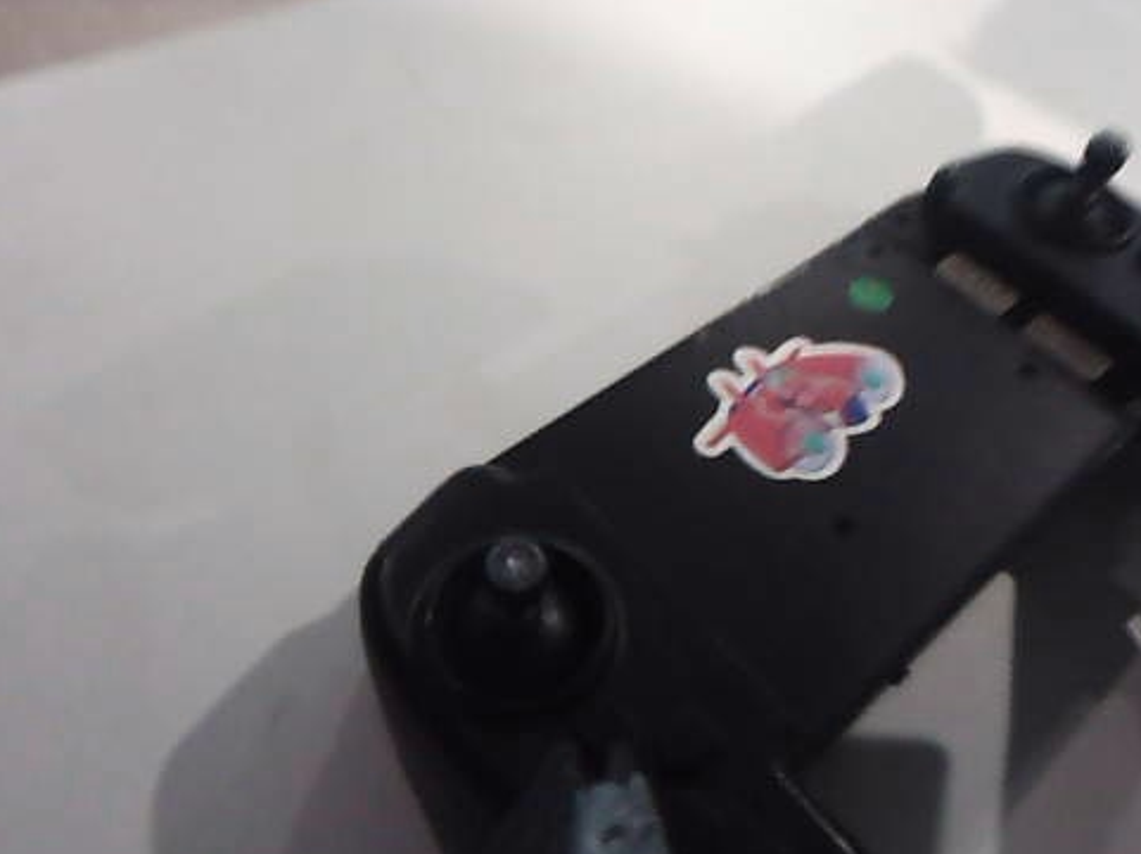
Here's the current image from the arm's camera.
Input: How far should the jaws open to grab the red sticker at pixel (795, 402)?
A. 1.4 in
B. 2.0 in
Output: A.
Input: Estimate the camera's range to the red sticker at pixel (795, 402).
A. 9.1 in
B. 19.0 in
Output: A.
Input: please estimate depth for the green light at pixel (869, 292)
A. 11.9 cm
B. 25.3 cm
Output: B.
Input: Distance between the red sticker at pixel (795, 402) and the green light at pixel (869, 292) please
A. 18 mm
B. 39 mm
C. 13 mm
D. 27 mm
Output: B.
